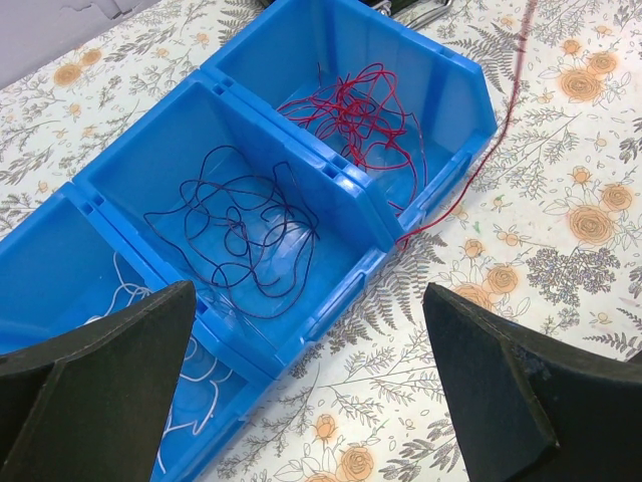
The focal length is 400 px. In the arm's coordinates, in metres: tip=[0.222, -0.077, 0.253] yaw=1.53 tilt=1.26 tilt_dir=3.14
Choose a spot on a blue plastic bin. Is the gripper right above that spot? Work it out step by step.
Blue plastic bin: pixel (56, 258)
Spot straight below the gripper: (338, 358)
Error right in the image ≈ -0.256 m
Error up in the image ≈ 0.083 m
Image right, in the arm's axes = (cos(yaw), sin(yaw)) = (cos(1.53), sin(1.53)) = (0.041, 0.999)
Image up, in the arm's axes = (-sin(yaw), cos(yaw)) = (-0.999, 0.041)
Move = error right * image right + error up * image up = -0.256 * (0.041, 0.999) + 0.083 * (-0.999, 0.041) = (-0.093, -0.252) m
Goal = tip + move = (0.222, -0.077) + (-0.093, -0.252) = (0.129, -0.329) m
Distance to move = sqrt((-0.093)^2 + (-0.252)^2) = 0.269 m
Lined up (within 0.02 m)? 0.269 >= 0.02, so no
